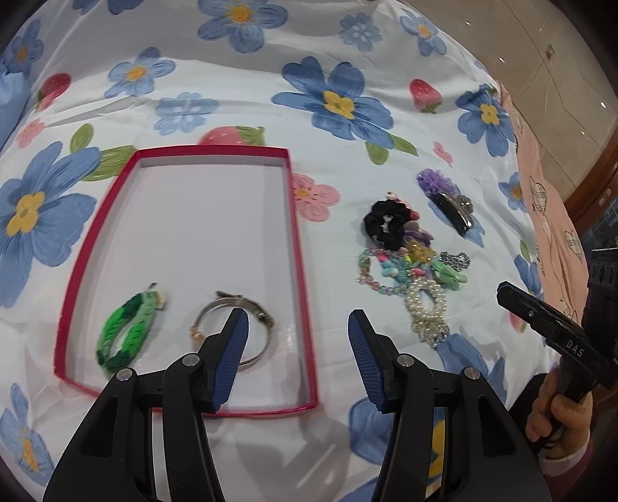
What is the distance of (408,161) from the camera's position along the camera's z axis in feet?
1.37

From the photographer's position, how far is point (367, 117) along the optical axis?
0.46 m

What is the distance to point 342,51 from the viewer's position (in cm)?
38.6

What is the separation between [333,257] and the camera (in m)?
0.25

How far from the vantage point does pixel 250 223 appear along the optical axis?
24.6 centimetres

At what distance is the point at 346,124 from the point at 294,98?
11.5 centimetres

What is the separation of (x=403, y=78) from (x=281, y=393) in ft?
2.29

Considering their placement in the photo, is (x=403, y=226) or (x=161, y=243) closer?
(x=161, y=243)

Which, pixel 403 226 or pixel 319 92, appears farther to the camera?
pixel 319 92

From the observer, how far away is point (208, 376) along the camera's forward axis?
0.07m

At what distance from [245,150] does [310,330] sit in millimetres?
234

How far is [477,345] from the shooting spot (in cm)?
22.1

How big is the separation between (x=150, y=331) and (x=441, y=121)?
0.78 metres

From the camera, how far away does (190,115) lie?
12.60 inches

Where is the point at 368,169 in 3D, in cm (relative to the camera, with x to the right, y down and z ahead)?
(11.1, -13.3, 34.8)

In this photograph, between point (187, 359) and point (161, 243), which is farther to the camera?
point (161, 243)

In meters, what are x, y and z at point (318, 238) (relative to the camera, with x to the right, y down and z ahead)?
(0.022, -0.017, 0.256)
